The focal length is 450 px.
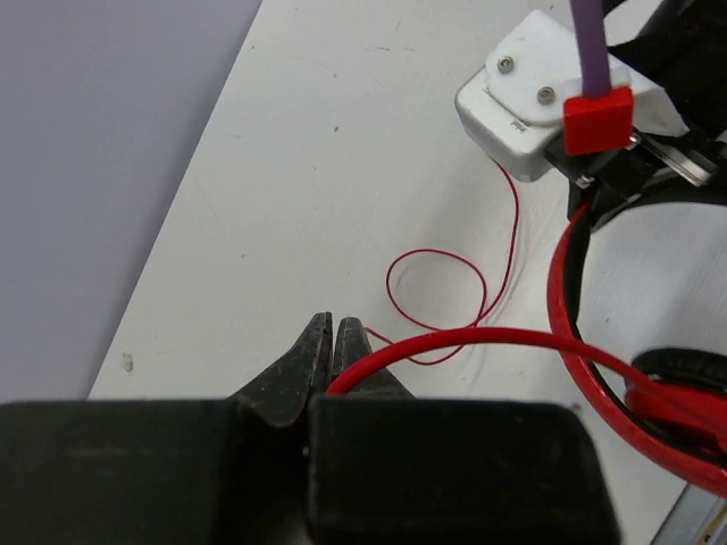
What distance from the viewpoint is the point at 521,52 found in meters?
0.151

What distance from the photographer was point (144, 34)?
54.3cm

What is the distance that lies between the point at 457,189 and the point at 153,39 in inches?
16.63

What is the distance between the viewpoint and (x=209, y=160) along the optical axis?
65.5 cm

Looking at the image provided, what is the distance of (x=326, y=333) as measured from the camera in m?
0.126

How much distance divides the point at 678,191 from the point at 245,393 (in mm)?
279

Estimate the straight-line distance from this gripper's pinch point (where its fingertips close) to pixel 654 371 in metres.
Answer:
0.191

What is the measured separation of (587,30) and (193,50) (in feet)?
2.027

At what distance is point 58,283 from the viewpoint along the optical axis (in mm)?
597

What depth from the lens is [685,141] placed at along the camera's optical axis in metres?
0.170

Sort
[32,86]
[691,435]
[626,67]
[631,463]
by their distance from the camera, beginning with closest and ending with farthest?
[626,67]
[691,435]
[631,463]
[32,86]

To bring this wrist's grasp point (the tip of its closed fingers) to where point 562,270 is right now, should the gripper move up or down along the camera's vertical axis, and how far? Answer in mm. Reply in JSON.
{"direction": "up", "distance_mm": 20}

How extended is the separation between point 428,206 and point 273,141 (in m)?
0.245

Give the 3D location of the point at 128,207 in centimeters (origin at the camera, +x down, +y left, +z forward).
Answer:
(-9.9, 32.2, 63.2)

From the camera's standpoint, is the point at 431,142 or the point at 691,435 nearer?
the point at 691,435

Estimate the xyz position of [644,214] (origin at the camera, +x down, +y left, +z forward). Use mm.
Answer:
(-57, -265, 404)

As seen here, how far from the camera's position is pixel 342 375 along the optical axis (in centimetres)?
9.1

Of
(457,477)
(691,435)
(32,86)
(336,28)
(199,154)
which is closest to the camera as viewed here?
(457,477)

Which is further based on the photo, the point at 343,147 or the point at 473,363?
the point at 343,147

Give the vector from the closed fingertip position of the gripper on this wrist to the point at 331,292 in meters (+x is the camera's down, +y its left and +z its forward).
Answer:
(0.002, 0.023, 0.392)

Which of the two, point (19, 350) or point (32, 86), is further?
point (19, 350)

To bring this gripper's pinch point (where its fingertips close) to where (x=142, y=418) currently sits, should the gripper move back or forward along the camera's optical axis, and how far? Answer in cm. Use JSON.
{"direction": "back", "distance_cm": 11.6}

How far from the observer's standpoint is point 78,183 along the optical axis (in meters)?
0.561

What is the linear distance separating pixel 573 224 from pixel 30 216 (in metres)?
0.588

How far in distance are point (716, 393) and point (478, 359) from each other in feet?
0.825

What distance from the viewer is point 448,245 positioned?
0.484 meters

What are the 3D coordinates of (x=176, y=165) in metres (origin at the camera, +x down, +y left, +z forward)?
(-0.167, 0.267, 0.665)
